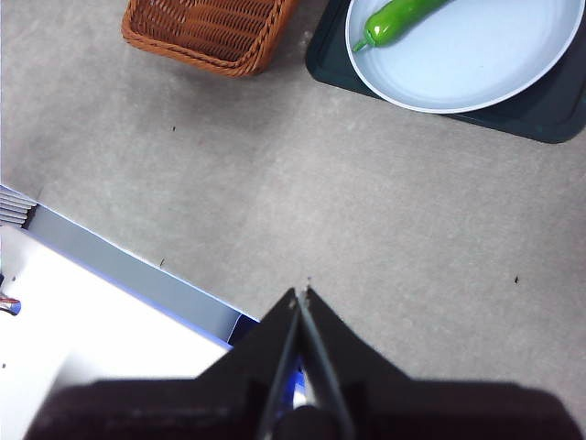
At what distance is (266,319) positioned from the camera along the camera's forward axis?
105 mm

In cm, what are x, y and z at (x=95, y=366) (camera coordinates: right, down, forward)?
(-22.7, 16.4, 46.1)

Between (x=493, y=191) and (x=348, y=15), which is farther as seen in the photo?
(x=348, y=15)

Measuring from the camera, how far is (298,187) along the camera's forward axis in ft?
1.377

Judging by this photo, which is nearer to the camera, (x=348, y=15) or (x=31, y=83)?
(x=348, y=15)

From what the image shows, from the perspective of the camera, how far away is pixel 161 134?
0.494 meters

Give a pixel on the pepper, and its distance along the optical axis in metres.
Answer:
(402, 18), 0.387 metres

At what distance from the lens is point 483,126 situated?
37.1 centimetres

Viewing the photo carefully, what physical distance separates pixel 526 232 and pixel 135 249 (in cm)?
39.7

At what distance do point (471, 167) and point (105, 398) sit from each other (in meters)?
0.365

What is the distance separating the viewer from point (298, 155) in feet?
1.402

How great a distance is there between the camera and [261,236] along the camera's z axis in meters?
0.422

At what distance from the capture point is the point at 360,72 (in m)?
0.394

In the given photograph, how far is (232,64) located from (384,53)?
149 mm

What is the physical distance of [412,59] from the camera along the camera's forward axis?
40.0cm

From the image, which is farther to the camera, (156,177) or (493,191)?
(156,177)

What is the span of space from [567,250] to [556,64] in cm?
16.2

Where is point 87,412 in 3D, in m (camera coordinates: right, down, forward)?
(-0.027, 0.025, 0.053)
